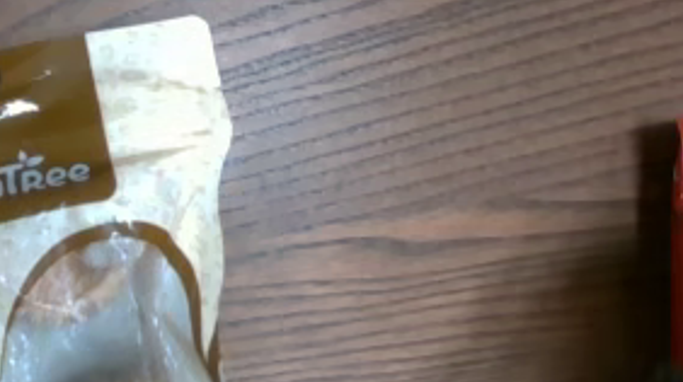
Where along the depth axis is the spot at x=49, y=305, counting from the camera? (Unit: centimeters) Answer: The spot at x=49, y=305 sits about 24.8 centimeters away.
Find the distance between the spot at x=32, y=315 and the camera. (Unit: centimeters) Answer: 24.6 centimeters from the camera.
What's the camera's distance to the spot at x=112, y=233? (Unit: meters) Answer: Maybe 0.251 meters.
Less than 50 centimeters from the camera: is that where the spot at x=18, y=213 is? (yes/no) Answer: yes
